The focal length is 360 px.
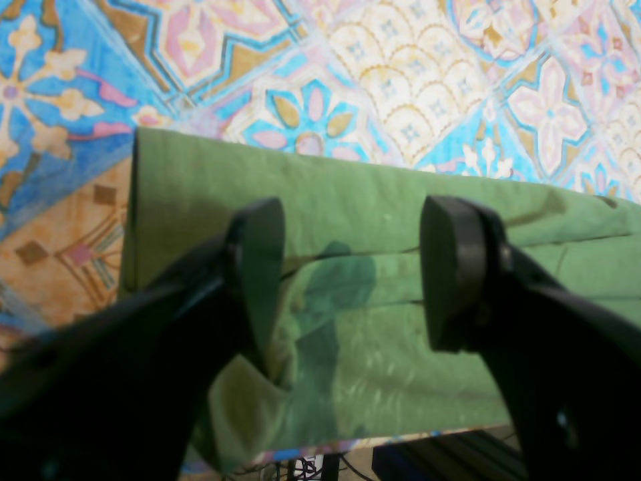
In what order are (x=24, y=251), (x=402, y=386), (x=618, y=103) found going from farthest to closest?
(x=618, y=103)
(x=402, y=386)
(x=24, y=251)

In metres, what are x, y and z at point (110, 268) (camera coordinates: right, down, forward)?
(-0.087, 0.012, 0.163)

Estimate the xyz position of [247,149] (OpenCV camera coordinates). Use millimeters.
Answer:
(-30, -38, 158)

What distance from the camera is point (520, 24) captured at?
0.253 m

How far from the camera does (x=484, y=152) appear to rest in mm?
234

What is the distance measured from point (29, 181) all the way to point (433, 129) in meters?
0.201

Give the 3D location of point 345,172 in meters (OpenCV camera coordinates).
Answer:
(0.013, -0.033, 0.177)

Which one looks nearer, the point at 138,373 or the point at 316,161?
the point at 138,373

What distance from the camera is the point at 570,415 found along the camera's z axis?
6.2 cm

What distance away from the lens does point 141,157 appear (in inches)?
5.56

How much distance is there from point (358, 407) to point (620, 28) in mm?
388

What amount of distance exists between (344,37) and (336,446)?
22.1cm

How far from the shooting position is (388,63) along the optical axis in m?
0.214

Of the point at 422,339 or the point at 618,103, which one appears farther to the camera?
the point at 618,103

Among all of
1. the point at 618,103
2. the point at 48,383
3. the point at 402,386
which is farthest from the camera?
the point at 618,103

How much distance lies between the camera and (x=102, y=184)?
165 millimetres

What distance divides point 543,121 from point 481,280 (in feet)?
0.787

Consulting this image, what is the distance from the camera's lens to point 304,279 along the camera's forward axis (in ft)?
0.494

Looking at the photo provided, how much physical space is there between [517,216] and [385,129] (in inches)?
3.69

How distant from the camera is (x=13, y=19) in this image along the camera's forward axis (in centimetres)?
16.0

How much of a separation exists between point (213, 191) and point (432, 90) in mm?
156

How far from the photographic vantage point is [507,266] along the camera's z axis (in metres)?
0.076
